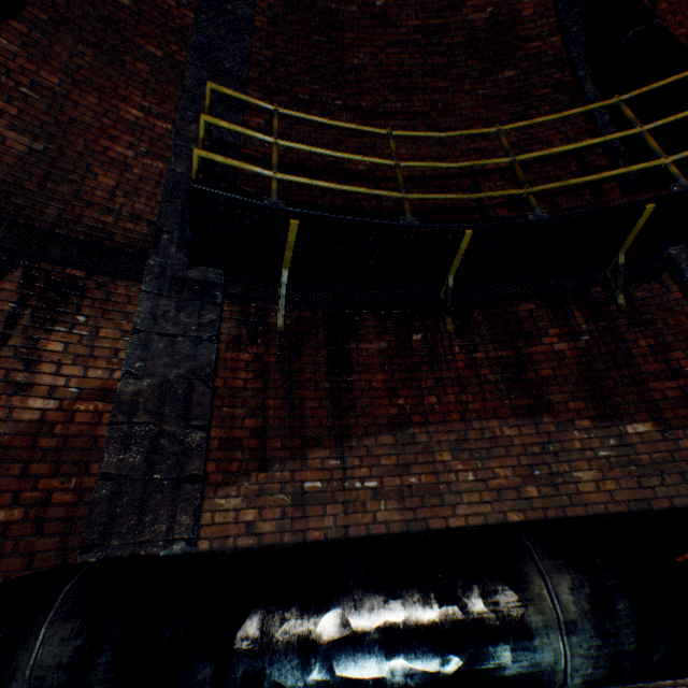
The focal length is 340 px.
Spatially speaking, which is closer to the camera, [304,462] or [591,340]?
[304,462]

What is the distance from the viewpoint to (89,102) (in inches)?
142

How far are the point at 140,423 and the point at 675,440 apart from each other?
4.58 metres

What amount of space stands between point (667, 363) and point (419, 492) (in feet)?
9.17

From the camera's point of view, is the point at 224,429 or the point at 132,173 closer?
the point at 224,429

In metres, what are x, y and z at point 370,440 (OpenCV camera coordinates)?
(0.25, 0.90, 3.22)

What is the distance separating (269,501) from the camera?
280 cm

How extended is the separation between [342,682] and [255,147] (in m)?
4.98

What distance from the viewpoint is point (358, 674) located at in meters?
1.28

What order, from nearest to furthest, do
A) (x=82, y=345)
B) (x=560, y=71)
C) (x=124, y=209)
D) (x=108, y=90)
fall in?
1. (x=82, y=345)
2. (x=124, y=209)
3. (x=108, y=90)
4. (x=560, y=71)

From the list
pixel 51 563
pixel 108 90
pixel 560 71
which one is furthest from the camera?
pixel 560 71

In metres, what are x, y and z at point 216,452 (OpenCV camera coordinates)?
(-1.05, 0.89, 2.84)

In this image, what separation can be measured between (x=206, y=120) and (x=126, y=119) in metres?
1.62

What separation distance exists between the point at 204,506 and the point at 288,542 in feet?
2.32

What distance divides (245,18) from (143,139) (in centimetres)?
218

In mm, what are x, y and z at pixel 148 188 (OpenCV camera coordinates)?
(-2086, -1661, 3678)

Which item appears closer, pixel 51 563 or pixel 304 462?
pixel 51 563

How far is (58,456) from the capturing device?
95.2 inches

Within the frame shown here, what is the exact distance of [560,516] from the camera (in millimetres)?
2998

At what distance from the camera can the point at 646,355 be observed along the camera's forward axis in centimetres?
349

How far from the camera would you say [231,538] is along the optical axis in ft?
8.55

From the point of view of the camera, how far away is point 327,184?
298 centimetres

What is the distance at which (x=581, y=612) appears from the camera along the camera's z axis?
136cm
